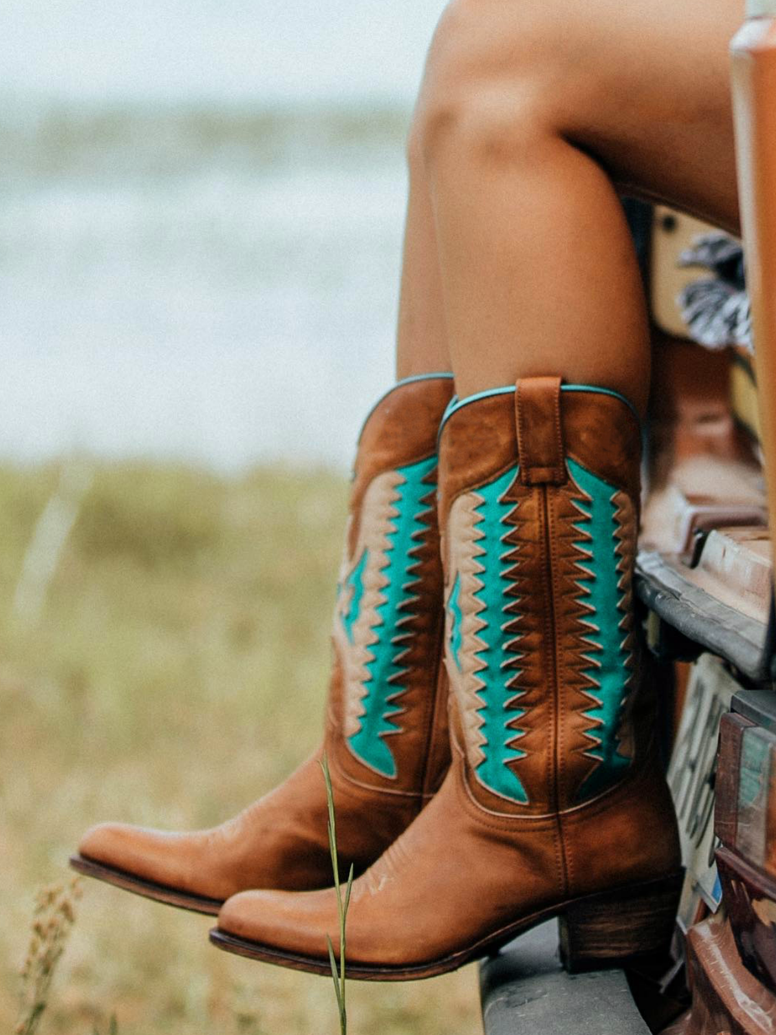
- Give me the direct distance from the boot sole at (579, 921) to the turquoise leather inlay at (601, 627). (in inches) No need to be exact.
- 7in.
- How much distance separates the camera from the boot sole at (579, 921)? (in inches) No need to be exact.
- 48in.
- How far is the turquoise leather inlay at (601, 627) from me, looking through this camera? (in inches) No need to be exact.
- 47in.
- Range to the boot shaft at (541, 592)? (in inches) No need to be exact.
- 47in.
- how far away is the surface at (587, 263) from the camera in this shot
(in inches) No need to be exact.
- 46in.
